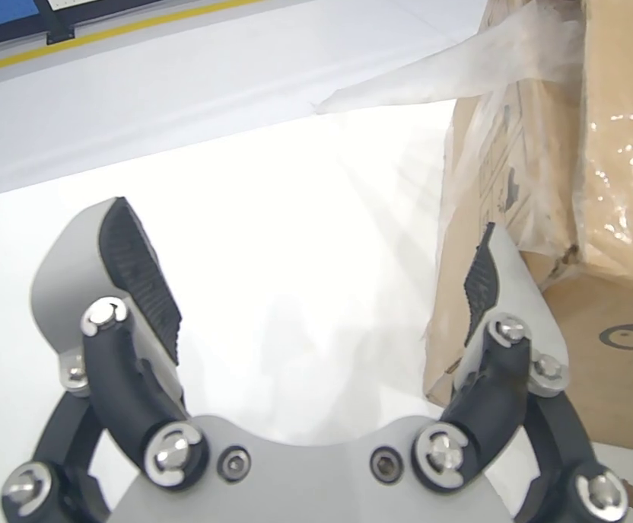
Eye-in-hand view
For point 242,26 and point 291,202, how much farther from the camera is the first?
136.4 centimeters.

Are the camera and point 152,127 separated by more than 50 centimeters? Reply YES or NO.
YES.

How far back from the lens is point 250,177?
31.7 centimeters.

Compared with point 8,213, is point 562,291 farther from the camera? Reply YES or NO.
NO.

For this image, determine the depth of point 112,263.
9.0 centimeters.

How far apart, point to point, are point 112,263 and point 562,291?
11.7 centimeters.

